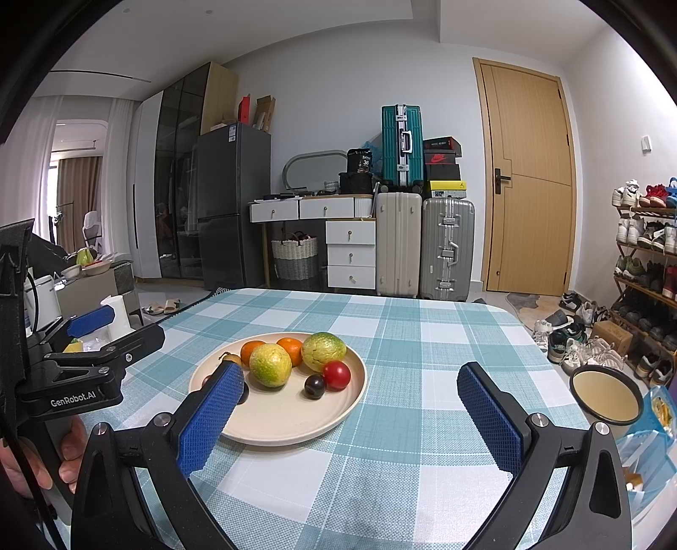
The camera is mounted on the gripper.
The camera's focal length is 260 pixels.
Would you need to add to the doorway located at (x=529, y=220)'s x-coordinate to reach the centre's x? no
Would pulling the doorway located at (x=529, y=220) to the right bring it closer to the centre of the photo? no
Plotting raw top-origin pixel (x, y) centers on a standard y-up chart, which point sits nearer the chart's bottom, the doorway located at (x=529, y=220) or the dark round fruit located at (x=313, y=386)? the doorway
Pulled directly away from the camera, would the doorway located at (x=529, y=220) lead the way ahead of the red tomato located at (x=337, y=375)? yes
